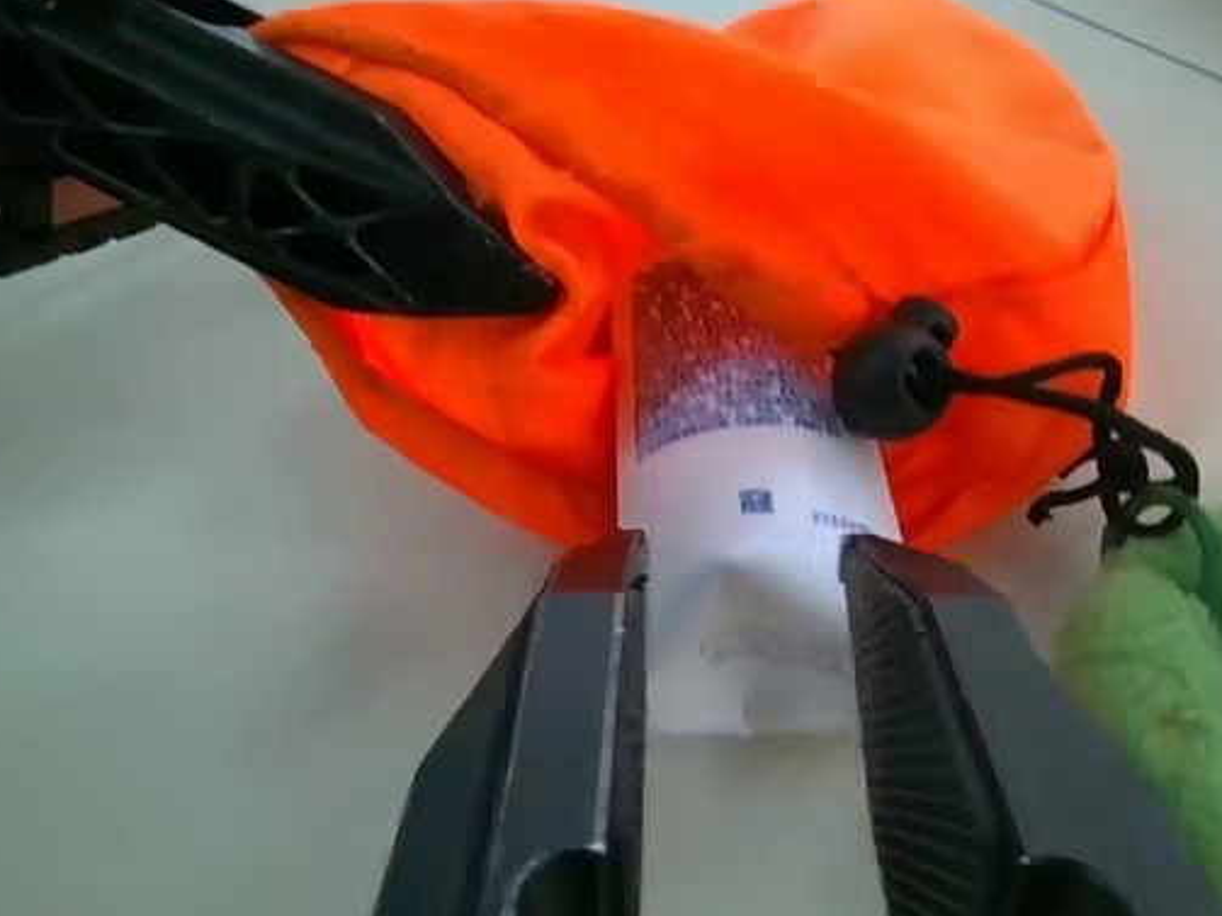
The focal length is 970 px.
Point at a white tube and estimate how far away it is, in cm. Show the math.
Position in the image: (747, 479)
Edge pixels: (759, 326), (759, 732)
Size in pixels = 732 − 326 = 406 px
Real size ≈ 5.6 cm
Depth = focal length × real size / size in pixels = 970 × 5.6 / 406 = 13.4 cm
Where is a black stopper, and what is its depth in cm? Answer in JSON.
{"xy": [902, 370], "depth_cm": 12.8}
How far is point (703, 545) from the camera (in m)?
0.119
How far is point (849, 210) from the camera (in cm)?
13.1
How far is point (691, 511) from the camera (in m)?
0.121
